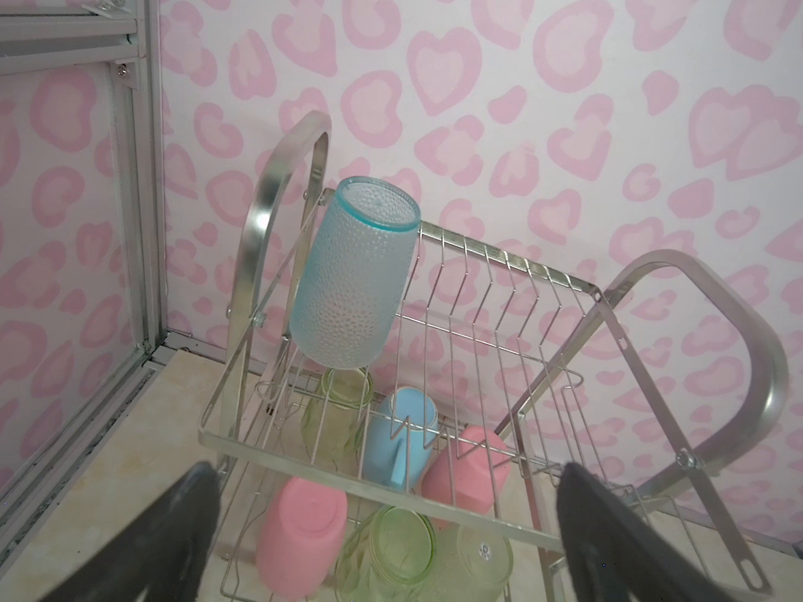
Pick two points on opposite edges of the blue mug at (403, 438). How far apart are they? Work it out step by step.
Real span ≈ 7.5 cm
Edge pixels: (369, 428), (432, 447)
Span in the image = √((432 − 369)² + (447 − 428)²) = 66 px
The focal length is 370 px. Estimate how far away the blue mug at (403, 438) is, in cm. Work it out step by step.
Distance = focal length × real span / span in the image = 370 × 7.5 / 66 = 42.0 cm
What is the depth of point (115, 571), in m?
0.062
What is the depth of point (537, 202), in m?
0.421
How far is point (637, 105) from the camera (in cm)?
36.1
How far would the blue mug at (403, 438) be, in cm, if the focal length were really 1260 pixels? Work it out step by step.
Distance = focal length × real span / span in the image = 1260 × 7.5 / 66 = 143.2 cm
